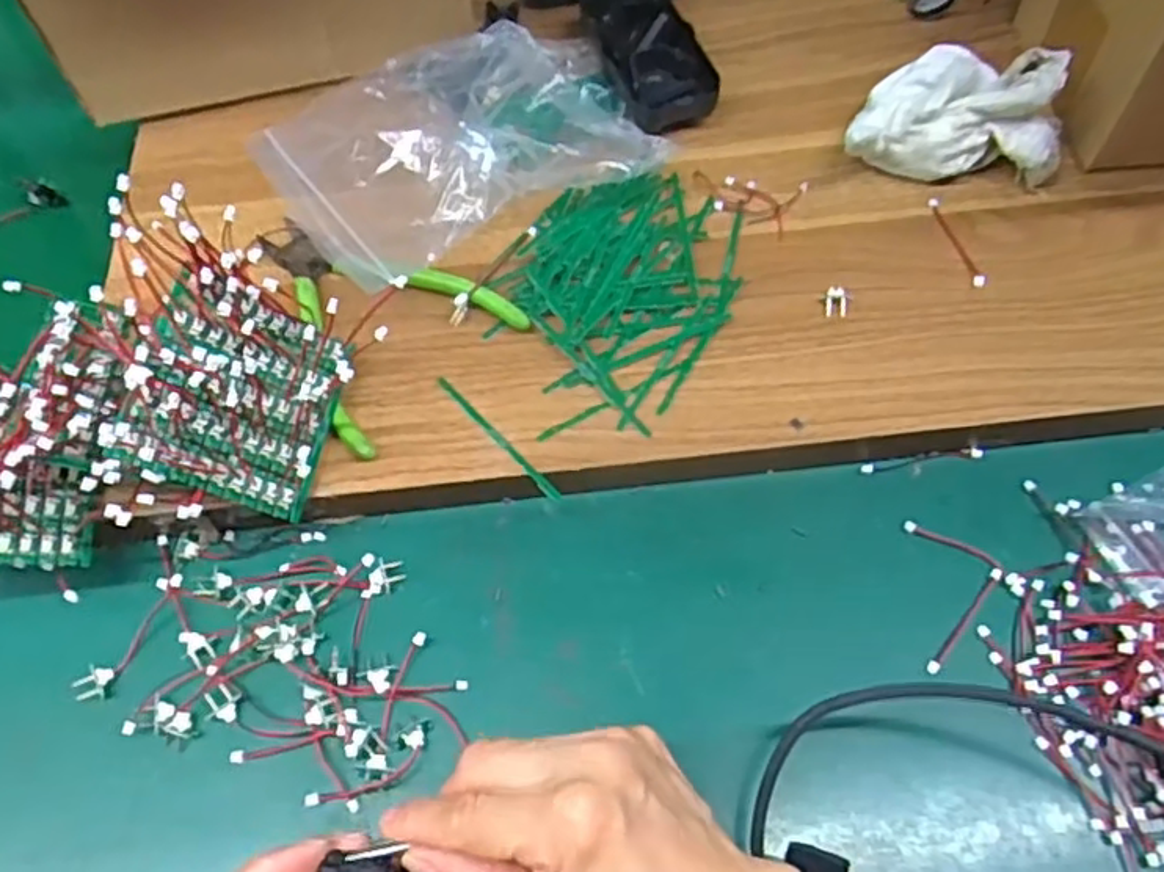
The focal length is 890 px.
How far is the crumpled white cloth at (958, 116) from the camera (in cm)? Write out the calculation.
Edges: (846, 128), (1060, 141)
Real size across the line of sight ≈ 11.1 cm
Size in pixels = √((1060 − 846)² + (141 − 128)²) = 214 px
Distance from the camera = focal length × real size ÷ size in pixels = 890 × 11.1 ÷ 214 = 46.2 cm
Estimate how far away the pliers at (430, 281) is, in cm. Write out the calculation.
Edges: (257, 238), (530, 328)
Real size across the line of sight ≈ 14.1 cm
Size in pixels = √((530 − 257)² + (328 − 238)²) = 287 px
Distance from the camera = focal length × real size ÷ size in pixels = 890 × 14.1 ÷ 287 = 43.7 cm
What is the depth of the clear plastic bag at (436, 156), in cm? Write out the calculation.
Edges: (288, 216), (600, 80)
Real size across the line of sight ≈ 17.9 cm
Size in pixels = √((600 − 288)² + (216 − 80)²) = 340 px
Distance from the camera = focal length × real size ÷ size in pixels = 890 × 17.9 ÷ 340 = 46.9 cm
